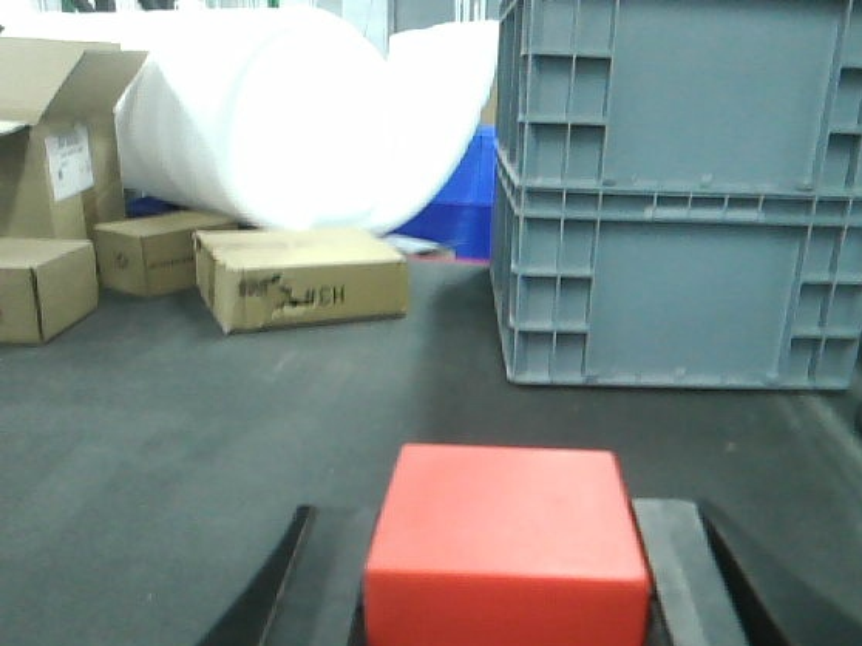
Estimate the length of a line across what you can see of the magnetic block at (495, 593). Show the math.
True size ≈ 3.4 cm
Opposite edges: (365, 593), (648, 593)
Apparent size = 648 - 365 = 283 px
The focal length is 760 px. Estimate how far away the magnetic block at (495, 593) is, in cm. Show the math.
Distance from the camera = focal length * true size / apparent size = 760 * 3.4 / 283 = 9.1 cm
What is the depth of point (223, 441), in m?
0.713
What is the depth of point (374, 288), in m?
1.056
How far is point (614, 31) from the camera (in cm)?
73.5
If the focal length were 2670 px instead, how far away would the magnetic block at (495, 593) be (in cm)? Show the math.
Distance from the camera = focal length * true size / apparent size = 2670 * 3.4 / 283 = 32.1 cm
